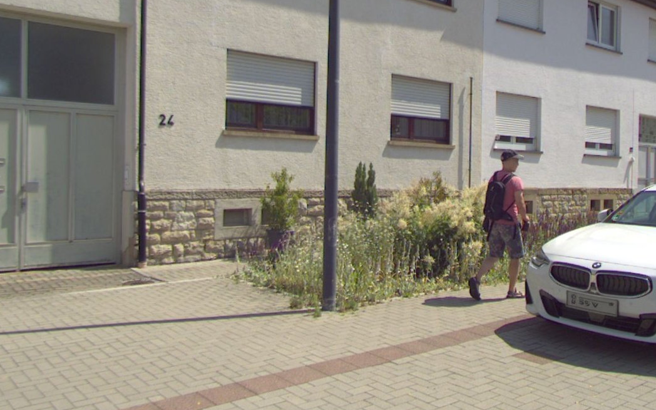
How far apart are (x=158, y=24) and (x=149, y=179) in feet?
7.49

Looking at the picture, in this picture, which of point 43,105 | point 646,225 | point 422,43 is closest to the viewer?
point 646,225

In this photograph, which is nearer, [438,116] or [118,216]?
[118,216]

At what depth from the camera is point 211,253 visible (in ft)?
33.3

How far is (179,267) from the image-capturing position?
9.38m

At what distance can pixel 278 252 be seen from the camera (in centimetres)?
893

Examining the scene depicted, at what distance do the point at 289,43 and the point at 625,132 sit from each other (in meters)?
11.7

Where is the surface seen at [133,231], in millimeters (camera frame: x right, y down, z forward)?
(-2874, 363, 9447)

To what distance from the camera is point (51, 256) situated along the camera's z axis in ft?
29.8

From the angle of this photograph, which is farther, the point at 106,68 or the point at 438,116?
the point at 438,116

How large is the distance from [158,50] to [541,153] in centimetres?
981

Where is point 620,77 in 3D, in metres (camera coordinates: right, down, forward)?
(8.41, -3.51, 17.24)

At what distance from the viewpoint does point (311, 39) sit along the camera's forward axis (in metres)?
11.1

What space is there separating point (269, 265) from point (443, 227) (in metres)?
2.45

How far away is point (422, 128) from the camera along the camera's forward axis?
13638 millimetres

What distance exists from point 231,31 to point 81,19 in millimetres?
2289

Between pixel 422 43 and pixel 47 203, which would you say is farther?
pixel 422 43

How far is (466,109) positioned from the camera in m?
13.6

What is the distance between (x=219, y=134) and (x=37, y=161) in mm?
2668

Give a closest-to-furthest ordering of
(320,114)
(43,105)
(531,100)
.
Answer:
(43,105) → (320,114) → (531,100)

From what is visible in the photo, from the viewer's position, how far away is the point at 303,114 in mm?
11796

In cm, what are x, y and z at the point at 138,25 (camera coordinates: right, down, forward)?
(-281, -258, 936)

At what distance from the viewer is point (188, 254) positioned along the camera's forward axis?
995 cm
